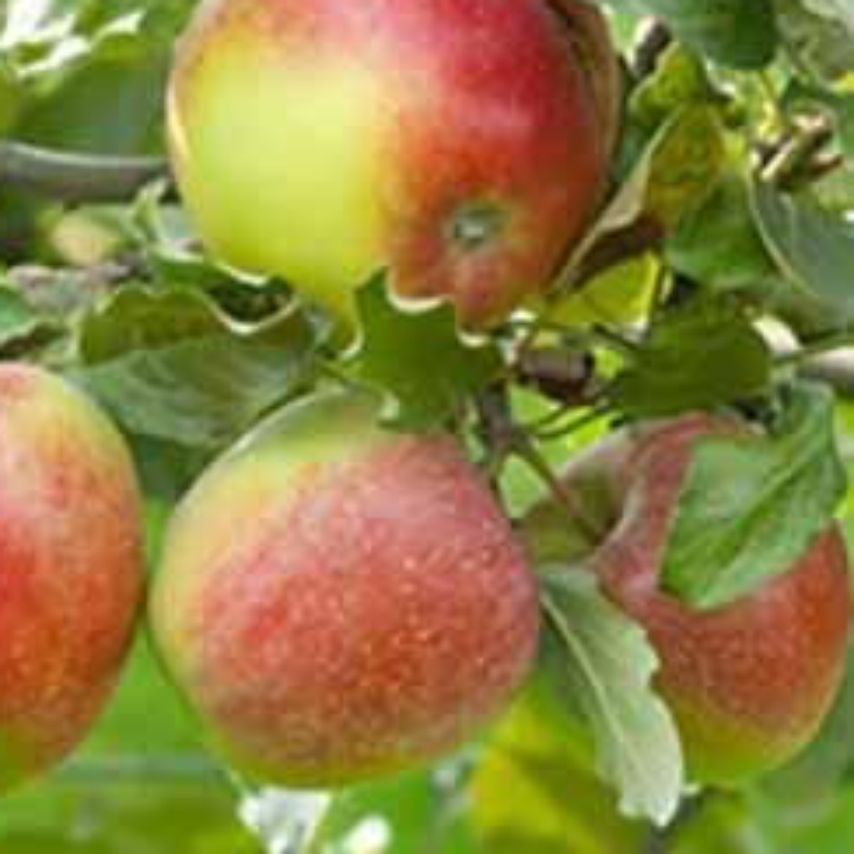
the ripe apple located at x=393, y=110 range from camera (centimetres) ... 115
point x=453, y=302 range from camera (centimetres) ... 113
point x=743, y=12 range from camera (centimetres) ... 113
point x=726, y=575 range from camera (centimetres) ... 114
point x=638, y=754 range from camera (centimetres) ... 114
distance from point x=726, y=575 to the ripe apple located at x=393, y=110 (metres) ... 0.10
